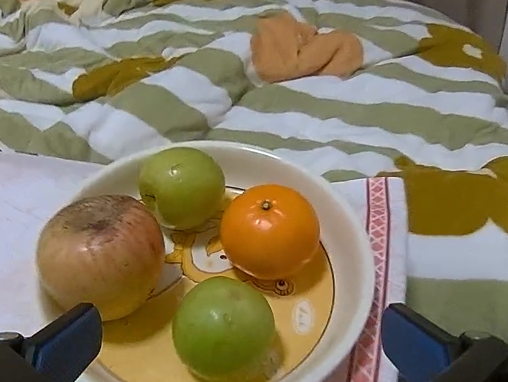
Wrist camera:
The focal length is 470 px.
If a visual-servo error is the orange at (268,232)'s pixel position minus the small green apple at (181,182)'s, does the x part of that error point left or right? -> right
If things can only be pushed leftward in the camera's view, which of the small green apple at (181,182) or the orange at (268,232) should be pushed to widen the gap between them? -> the small green apple
